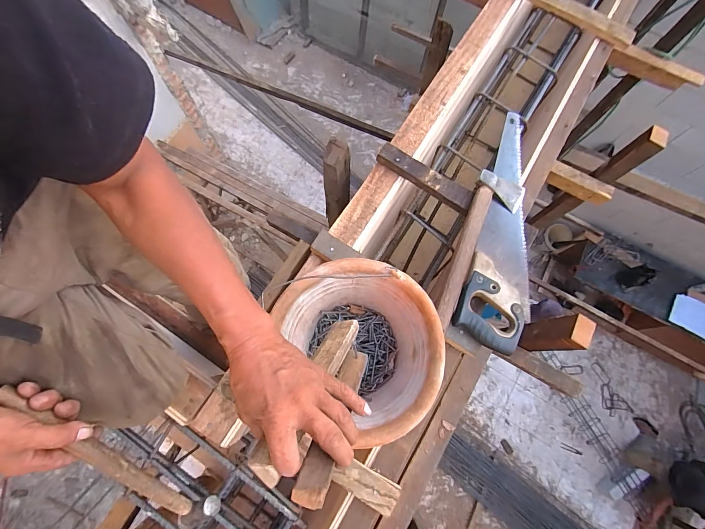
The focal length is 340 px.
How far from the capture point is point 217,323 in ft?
1.108

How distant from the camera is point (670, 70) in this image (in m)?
1.303

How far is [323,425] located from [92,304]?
0.352 metres

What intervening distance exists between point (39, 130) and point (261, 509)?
94.9 cm

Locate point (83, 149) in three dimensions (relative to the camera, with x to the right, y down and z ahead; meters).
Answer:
(-0.188, -0.080, 0.235)

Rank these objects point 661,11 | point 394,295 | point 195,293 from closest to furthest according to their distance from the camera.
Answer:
point 195,293
point 394,295
point 661,11

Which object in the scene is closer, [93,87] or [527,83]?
[93,87]

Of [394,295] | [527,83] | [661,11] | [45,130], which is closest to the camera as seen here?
[45,130]

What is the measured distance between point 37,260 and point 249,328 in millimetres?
248

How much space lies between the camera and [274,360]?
342mm

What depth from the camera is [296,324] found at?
1.798 ft

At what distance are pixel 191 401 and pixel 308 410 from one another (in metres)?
0.330

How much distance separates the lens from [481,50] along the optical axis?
0.772 m

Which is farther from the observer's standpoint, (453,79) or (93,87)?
(453,79)

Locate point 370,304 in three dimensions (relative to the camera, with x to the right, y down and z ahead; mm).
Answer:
(32, 73, 611)

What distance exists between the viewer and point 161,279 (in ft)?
1.711

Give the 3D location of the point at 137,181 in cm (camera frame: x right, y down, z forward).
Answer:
(-20.8, -8.0, 32.5)

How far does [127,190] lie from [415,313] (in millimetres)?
396

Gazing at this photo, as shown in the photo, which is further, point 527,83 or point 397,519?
point 527,83

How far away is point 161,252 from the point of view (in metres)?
0.341

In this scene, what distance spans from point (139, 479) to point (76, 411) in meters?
0.115

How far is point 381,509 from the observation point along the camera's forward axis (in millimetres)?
516

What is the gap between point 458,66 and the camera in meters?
0.764
